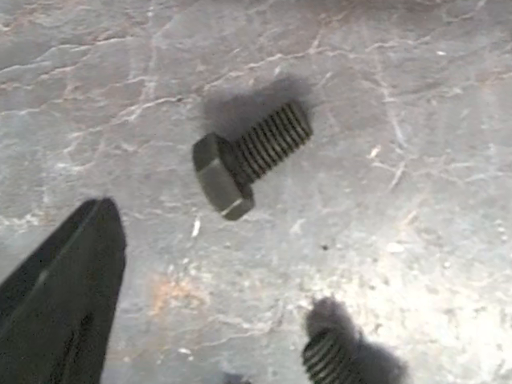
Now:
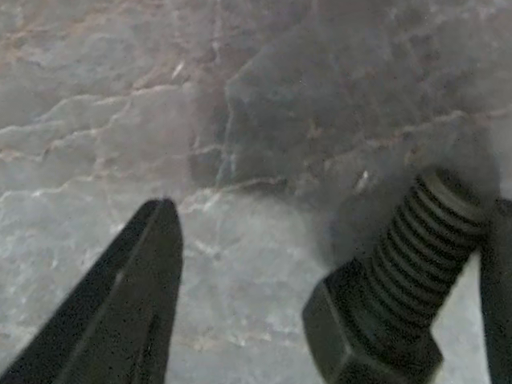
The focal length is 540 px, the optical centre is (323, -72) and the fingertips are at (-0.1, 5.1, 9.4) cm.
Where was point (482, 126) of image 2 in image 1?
[291, 63]
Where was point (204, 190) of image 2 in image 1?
[132, 107]
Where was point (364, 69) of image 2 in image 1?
[230, 29]
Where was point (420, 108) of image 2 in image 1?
[259, 53]
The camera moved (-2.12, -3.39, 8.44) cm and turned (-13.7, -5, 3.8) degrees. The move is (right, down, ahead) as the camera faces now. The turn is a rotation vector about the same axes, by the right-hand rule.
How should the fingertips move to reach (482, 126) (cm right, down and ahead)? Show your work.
Match in image 1: (291, 63)
Lens distortion: small
Without the rotation = (291, 63) rotated by (13.7, 5, -3.8) degrees = (343, -69)
Shift in y = -69 − 126 = -195 px
Pixels from centre = -69 − (-72) = 3 px
Depth = (focal length × move down − pixels from centre × move ahead) ÷ shift = (540 × (-3.39) − 3 × 8.44) ÷ (-195) = (-1830.6 − 25.32) ÷ (-195) = -1855.92 ÷ (-195) = 9.5 cm
Right of the camera ≈ 2.8 cm
Down from the camera ≈ 3.3 cm
Offset = (right, down, depth) − fingertips = (2.8, 3.3, 9.5) − (-0.1, 5.1, 9.4) = (2.9, -1.8, 0.1) cm
Between the fingers? maybe
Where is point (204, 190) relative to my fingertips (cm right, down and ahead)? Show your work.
Match in image 1: (132, 107)
Lens distortion: small
Without the rotation = (132, 107) rotated by (13.7, 5, -3.8) degrees = (199, -21)
Shift in y = -21 − 190 = -211 px
Pixels from centre = -21 − (-72) = 51 px
Depth = (focal length × move down − pixels from centre × move ahead) ÷ shift = (540 × (-3.39) − 51 × 8.44) ÷ (-211) = (-1830.6 − 430.44) ÷ (-211) = -2261.04 ÷ (-211) = 10.7 cm
Right of the camera ≈ -2.4 cm
Down from the camera ≈ 4.9 cm
Offset = (right, down, depth) − fingertips = (-2.4, 4.9, 10.7) − (-0.1, 5.1, 9.4) = (-2.3, -0.2, 1.3) cm
Between the fingers? maybe
